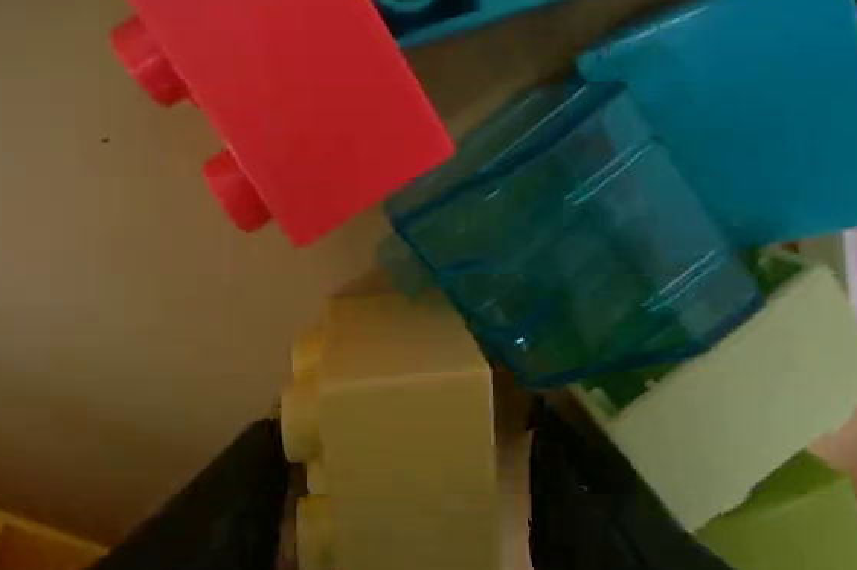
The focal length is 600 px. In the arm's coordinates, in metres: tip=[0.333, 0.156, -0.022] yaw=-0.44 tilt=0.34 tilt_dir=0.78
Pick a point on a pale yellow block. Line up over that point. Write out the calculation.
Pale yellow block: at (406, 471)
Where the gripper would land: (408, 447)
Error right in the picture ≈ -0.004 m
Error up in the picture ≈ 0.013 m, after correcting for the viewing angle (in raw pixels, the point is below the landing spot)
Picture right, in the arm's axes = (cos(yaw), sin(yaw)) = (cos(-0.44), sin(-0.44)) = (0.905, -0.426)
Picture up, in the arm's axes = (-sin(yaw), cos(yaw)) = (0.426, 0.905)
Move = error right · picture right + error up · picture up = -0.004 · (0.905, -0.426) + 0.013 · (0.426, 0.905) = (0.002, 0.013) m
Target = tip + move = (0.333, 0.156) + (0.002, 0.013) = (0.335, 0.169) m
Distance to move = √(0.002² + 0.013²) = 0.013 m
Lined up before the move (within 0.02 m)? 0.013 < 0.02, so yes
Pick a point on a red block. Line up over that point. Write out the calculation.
Red block: at (285, 43)
Where the gripper would land: (408, 447)
Error right in the picture ≈ -0.016 m
Error up in the picture ≈ 0.057 m
Picture right, in the arm's axes = (cos(yaw), sin(yaw)) = (cos(-0.44), sin(-0.44)) = (0.905, -0.426)
Picture up, in the arm's axes = (-sin(yaw), cos(yaw)) = (0.426, 0.905)
Move = error right · picture right + error up · picture up = -0.016 · (0.905, -0.426) + 0.057 · (0.426, 0.905) = (0.010, 0.058) m
Target = tip + move = (0.333, 0.156) + (0.010, 0.058) = (0.343, 0.214) m
Distance to move = √(0.010² + 0.058²) = 0.059 m
Lined up before the move (within 0.02 m)? 0.059 ≥ 0.02, so no
